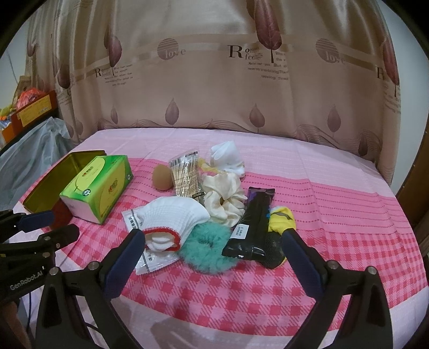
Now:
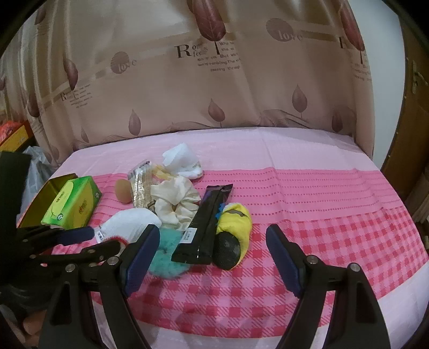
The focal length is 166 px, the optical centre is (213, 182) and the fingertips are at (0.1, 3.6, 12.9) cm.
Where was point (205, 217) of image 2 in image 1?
[256, 215]
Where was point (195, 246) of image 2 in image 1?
[248, 242]
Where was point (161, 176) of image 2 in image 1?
[207, 169]
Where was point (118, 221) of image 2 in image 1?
[161, 208]
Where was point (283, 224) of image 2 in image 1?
[318, 231]
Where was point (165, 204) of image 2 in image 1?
[217, 198]
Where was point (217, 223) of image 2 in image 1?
[268, 223]
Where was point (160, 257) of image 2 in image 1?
[207, 250]
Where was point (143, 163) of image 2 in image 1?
[190, 152]
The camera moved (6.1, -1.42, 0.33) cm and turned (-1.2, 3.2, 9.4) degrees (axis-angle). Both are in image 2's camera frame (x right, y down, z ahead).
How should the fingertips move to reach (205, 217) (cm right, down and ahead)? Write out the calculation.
Match in image 1: (256, 215)
Lens distortion: small
Corrected for the turn = (256, 215) rotated by (1.2, -3.2, -9.4) degrees = (251, 204)
Parallax in x = 251 − 205 = 46 px
Pixels from centre = 251 − 213 = 38 px
Depth = (focal length × move right − pixels from centre × move ahead) / parallax = (166 × 6.1 − 38 × 0.33) / 46 = (1012.6 − 12.54) / 46 = 1000.06 / 46 = 21.7 cm
Right of the camera = (x − centre x) × depth / focal length = (205 − 213) × 21.7 / 166 = -1.0 cm
Down from the camera = (y − centre y) × depth / focal length = (217 − 182) × 21.7 / 166 = 4.6 cm
Offset = (right, down, depth) − fingertips = (-1.0, 4.6, 21.7) − (0.1, 3.6, 12.9) = (-1.1, 1.0, 8.8) cm
If I closed now, would that point be between the fingertips? no
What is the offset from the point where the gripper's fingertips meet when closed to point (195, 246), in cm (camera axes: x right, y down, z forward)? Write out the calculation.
Match in image 1: (248, 242)
Lens distortion: too large to triangulate
Estimated depth ≈ 17.6 cm
Right of the camera ≈ -2.1 cm
Down from the camera ≈ 7.2 cm
Offset = (right, down, depth) − fingertips = (-2.1, 7.2, 17.6) − (0.1, 3.6, 12.9) = (-2.2, 3.6, 4.7) cm
If I closed now, would that point be between the fingertips? no
